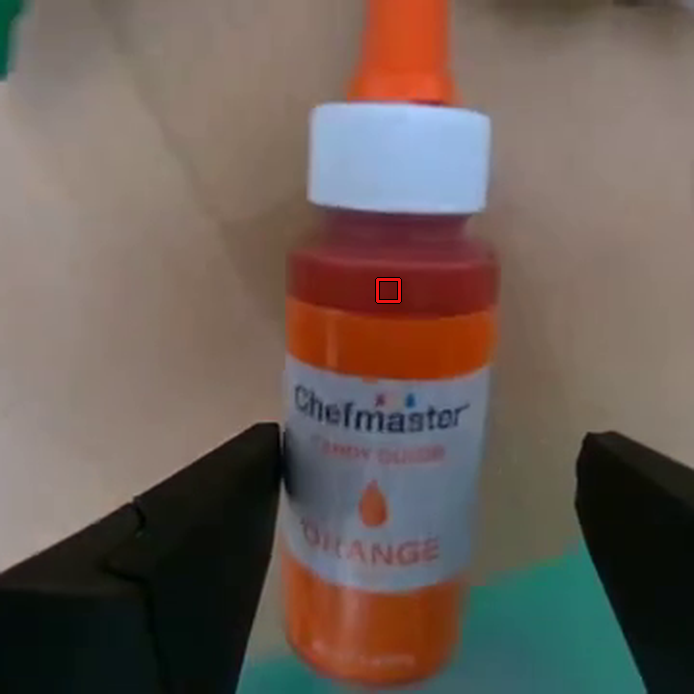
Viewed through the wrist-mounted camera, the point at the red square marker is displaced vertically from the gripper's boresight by 0.033 m up.
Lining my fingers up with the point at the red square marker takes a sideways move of 0.009 m to the left.
